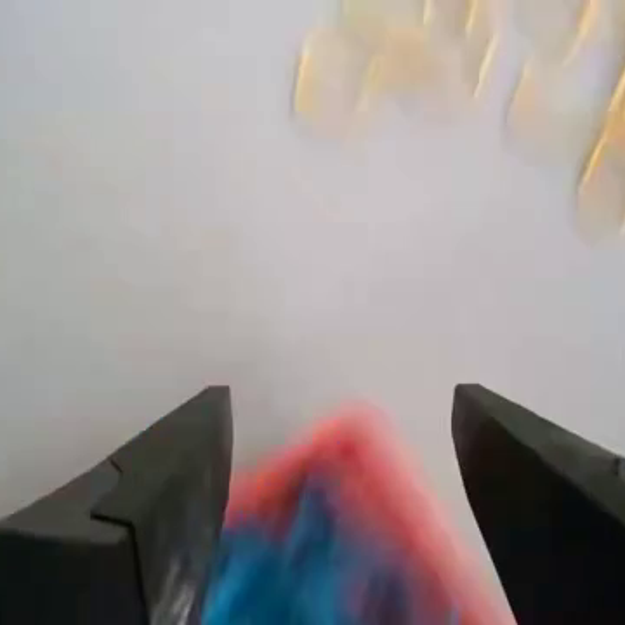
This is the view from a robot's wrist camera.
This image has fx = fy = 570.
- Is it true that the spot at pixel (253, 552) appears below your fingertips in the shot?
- Yes
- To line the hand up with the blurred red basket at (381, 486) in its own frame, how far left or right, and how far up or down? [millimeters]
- Right 22 millimeters and down 79 millimeters
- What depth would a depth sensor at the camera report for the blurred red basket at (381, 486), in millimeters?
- 212 millimeters
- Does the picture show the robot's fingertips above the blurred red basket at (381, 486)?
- Yes
